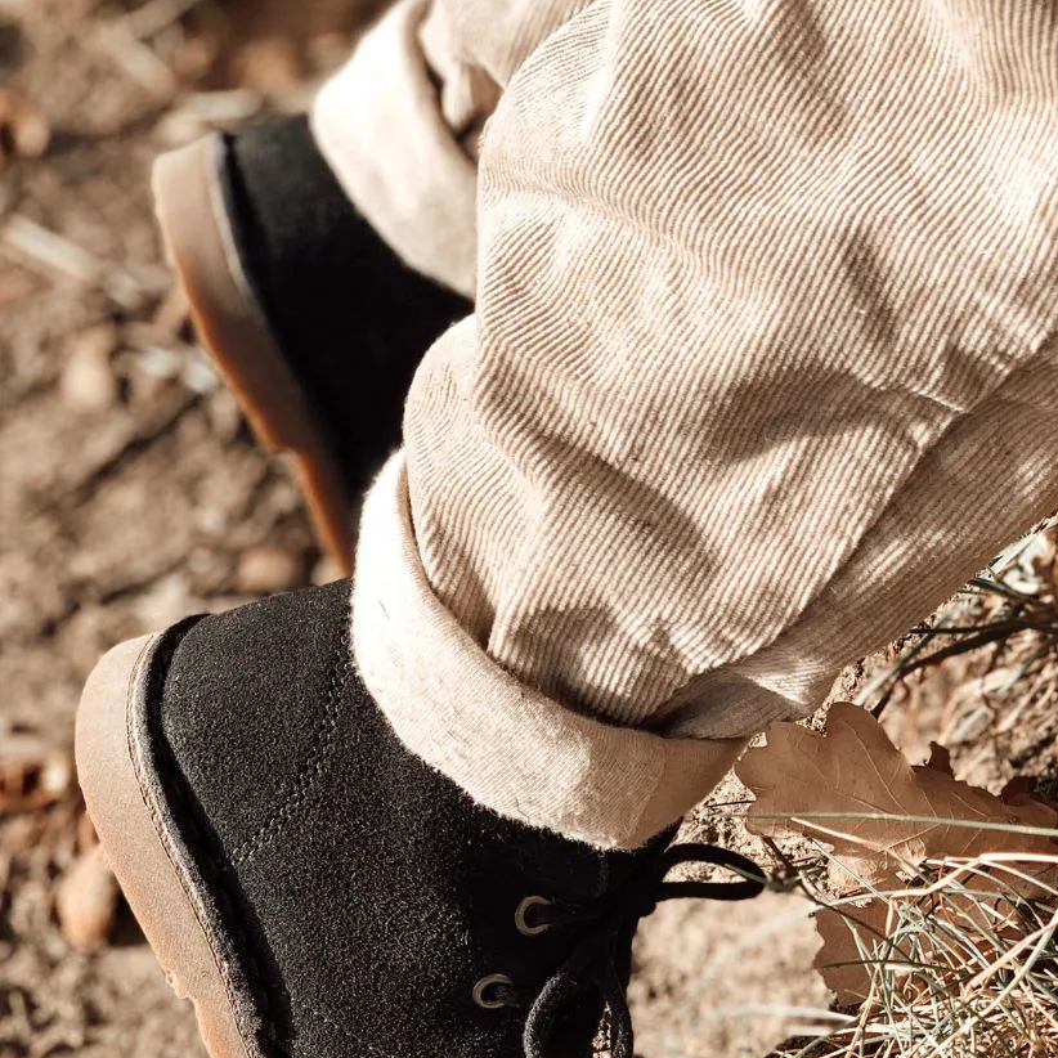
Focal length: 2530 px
- Taking depth into account, what's the distance between pixel [236, 882] and the black suede boot located at [391, 977]? (Unit: centimeters) Leave out the unit.
= 3
- is the brown rubber sole located at [222, 998] closer than 70 centimeters to the camera
Return a boolean.
= true
- Tell me how far into the scene the rolled pant cuff located at [505, 709] sits, measured from the camera. (Unit: centimeters) Leave out the unit.
= 41
